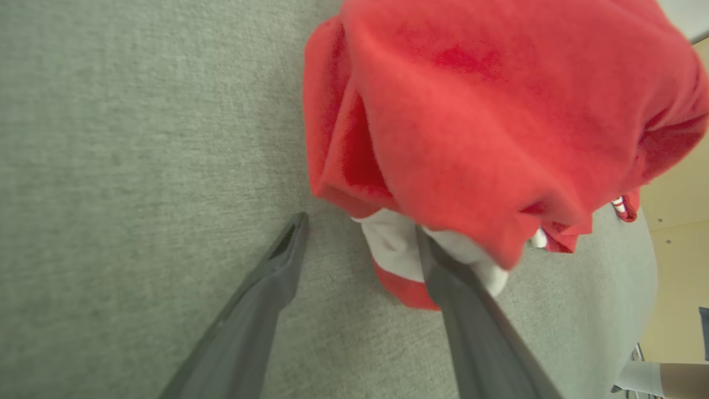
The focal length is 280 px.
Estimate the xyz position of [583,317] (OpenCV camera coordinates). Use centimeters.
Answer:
(15.8, 8.1, 18.8)

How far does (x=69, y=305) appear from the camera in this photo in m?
0.062

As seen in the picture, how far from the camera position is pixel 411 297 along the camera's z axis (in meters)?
0.100

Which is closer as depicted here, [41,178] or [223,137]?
[41,178]

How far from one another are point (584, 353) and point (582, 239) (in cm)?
8.6

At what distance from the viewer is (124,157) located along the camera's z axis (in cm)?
7.5

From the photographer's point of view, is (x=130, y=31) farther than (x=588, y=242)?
No

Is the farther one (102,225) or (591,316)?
(591,316)

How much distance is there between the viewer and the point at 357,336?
9.6 centimetres

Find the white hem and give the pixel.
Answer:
[393,247]

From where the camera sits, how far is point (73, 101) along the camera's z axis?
72mm

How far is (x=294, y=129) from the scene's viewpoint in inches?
4.11

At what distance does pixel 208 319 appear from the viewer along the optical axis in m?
0.075

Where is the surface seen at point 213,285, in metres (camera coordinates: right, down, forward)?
(-0.039, 0.024, 0.078)

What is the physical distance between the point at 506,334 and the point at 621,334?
25.7 centimetres

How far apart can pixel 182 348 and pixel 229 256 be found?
2.5 cm

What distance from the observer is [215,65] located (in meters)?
0.095

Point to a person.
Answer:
[658,379]

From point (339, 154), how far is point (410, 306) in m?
0.066
